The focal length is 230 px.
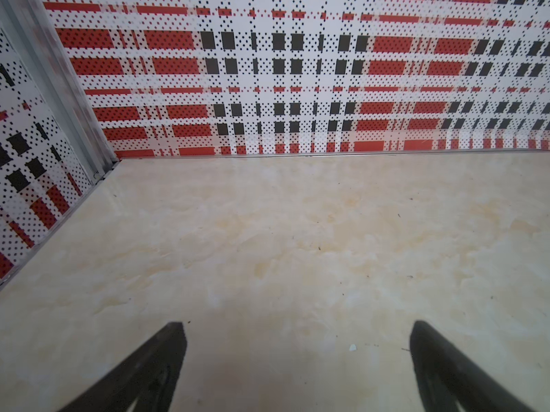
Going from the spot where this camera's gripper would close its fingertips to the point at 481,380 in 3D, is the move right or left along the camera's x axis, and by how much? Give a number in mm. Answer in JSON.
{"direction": "right", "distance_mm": 49}

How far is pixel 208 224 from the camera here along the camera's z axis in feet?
1.020

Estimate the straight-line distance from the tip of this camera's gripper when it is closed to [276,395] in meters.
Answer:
0.112

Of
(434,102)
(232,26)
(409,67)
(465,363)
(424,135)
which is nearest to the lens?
(465,363)

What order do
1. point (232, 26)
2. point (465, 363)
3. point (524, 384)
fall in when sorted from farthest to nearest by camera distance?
1. point (232, 26)
2. point (524, 384)
3. point (465, 363)

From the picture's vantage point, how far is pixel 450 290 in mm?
224

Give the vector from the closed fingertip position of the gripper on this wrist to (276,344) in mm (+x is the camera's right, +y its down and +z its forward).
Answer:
(-6, 59, 104)

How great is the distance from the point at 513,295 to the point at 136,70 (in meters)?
0.577

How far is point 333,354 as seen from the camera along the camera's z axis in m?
0.189

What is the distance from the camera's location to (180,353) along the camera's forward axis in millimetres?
98

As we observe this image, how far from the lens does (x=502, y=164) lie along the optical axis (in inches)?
15.93

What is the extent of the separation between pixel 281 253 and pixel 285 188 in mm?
123

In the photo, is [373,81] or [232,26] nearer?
[232,26]

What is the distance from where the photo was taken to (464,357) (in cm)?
6.9

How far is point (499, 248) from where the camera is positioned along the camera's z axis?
0.260 meters

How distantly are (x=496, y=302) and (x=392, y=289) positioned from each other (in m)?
0.102

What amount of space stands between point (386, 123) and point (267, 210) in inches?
13.16

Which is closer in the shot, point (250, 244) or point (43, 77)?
point (250, 244)

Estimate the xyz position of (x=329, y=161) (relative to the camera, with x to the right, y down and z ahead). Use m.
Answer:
(0.104, -0.078, 0.424)

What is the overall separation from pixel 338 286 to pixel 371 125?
14.36 inches

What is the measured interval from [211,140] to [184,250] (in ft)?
0.858

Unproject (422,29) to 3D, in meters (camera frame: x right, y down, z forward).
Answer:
(0.252, -0.281, 0.369)

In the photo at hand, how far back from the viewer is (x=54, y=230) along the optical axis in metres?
0.314

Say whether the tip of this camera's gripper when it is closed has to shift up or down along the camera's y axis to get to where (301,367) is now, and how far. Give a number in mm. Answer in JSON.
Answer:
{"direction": "down", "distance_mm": 70}

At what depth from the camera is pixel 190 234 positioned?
0.978 ft

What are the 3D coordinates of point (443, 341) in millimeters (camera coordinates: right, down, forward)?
(59, 44, 76)

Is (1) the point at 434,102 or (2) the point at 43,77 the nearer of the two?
(2) the point at 43,77
